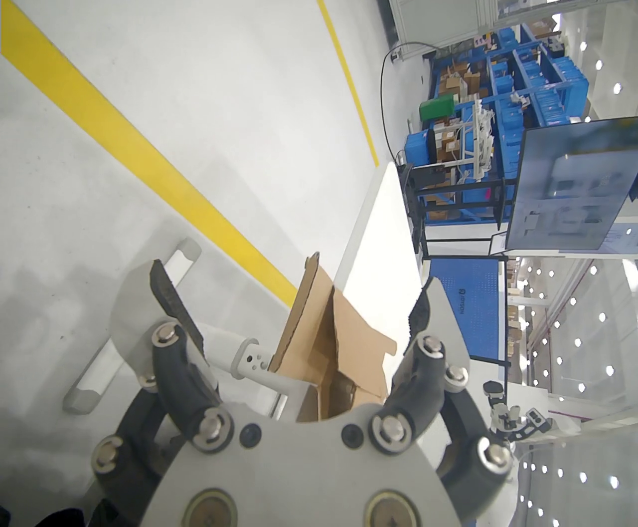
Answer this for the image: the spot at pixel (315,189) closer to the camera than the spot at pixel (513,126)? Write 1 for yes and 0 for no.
1
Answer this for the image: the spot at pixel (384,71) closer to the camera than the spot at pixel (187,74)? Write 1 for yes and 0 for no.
0
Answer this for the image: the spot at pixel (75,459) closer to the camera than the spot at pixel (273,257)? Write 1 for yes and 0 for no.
1
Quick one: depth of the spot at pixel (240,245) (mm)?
Estimated at 880 mm.
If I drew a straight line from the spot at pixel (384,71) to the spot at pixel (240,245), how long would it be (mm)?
The distance is about 2446 mm.
